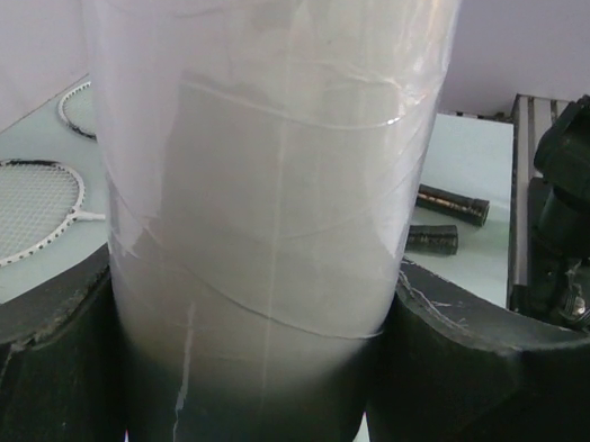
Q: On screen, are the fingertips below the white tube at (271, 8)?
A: yes
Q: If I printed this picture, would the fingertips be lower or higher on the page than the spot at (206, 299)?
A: higher
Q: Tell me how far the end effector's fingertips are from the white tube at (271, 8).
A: about 10.2 cm
